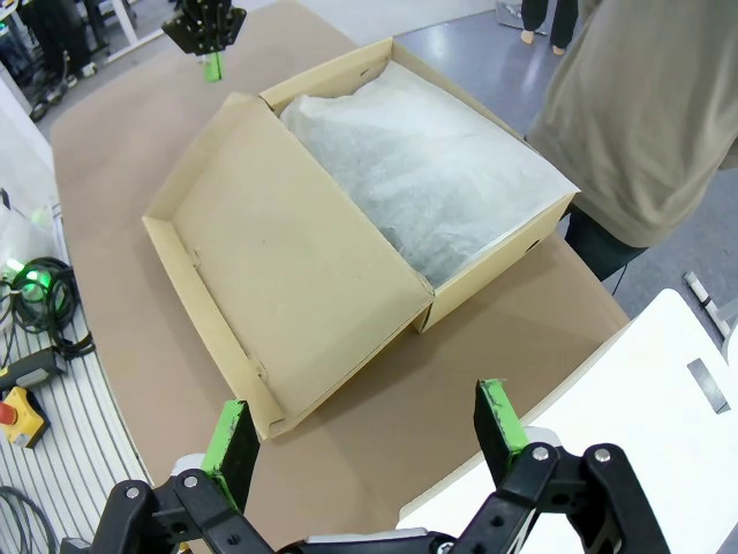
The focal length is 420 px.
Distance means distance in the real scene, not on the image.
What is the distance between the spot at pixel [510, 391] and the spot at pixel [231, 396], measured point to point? Around 31.2 centimeters, point to point.
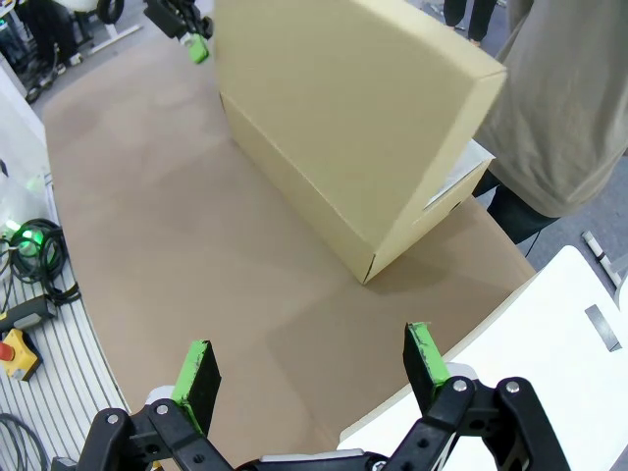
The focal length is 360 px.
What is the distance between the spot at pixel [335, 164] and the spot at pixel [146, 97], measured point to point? Around 51.2 centimeters, point to point.
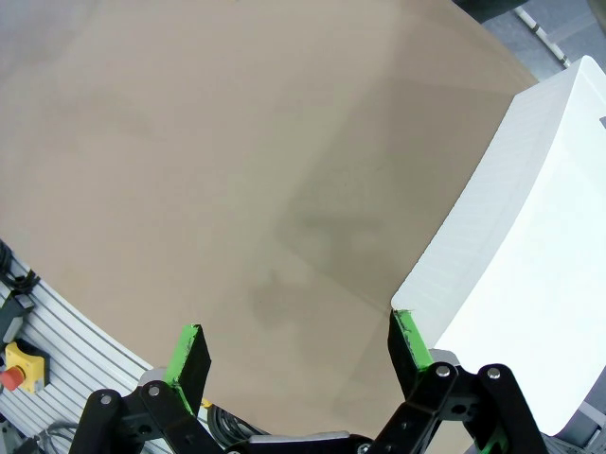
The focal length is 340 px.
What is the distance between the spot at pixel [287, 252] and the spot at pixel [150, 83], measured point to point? Around 24.5 centimeters, point to point.
